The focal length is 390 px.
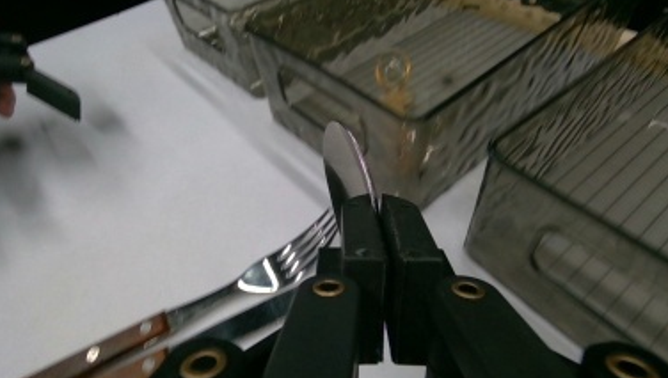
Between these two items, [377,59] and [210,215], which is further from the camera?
[377,59]

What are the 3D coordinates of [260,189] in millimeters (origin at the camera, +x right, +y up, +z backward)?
(-50, 0, -264)

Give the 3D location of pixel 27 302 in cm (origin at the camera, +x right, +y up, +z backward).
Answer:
(-18.1, -6.7, -22.7)

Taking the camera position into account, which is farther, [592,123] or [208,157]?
[208,157]

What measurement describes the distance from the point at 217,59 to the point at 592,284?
328 millimetres

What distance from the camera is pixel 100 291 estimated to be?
225mm

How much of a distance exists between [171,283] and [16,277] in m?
0.105

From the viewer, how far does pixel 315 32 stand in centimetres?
31.3

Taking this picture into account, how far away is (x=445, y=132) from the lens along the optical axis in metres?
0.197

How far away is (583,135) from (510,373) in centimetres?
24.9

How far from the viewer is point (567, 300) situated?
0.162m

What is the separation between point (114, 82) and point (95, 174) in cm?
13.4

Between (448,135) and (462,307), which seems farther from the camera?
(448,135)

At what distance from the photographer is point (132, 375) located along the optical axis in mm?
178

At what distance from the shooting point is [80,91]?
14.95 inches

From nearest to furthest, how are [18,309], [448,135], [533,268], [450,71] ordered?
[533,268], [448,135], [18,309], [450,71]

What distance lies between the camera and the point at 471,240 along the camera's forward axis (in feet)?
0.654

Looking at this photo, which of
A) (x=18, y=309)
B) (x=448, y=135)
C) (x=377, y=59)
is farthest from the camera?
(x=377, y=59)

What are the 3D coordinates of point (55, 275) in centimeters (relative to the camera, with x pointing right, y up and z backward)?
(-17.2, -5.4, -23.7)

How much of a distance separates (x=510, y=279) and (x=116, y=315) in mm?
212

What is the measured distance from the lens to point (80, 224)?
263 millimetres

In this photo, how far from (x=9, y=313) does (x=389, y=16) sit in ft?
1.168

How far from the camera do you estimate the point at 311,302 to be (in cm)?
6.4
